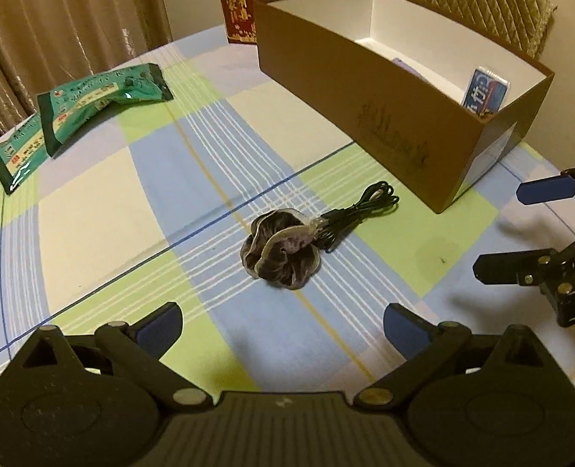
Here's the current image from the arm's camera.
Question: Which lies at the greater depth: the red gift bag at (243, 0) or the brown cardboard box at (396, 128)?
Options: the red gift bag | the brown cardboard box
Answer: the red gift bag

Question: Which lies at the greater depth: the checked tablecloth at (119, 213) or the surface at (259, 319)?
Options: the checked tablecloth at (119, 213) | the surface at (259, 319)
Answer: the checked tablecloth at (119, 213)

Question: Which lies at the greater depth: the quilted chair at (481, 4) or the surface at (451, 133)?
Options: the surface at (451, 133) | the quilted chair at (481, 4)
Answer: the quilted chair at (481, 4)

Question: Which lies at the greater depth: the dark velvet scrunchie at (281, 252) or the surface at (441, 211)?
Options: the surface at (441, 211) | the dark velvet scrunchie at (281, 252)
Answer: the surface at (441, 211)

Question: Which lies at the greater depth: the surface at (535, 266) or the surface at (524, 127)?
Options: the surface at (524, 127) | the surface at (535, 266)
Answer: the surface at (524, 127)

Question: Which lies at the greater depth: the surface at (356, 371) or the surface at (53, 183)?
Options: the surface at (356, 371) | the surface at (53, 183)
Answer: the surface at (53, 183)

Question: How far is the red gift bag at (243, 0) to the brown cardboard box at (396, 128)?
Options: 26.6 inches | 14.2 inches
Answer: 14.2 inches

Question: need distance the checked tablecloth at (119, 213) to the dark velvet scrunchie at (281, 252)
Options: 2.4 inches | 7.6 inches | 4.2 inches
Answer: 7.6 inches

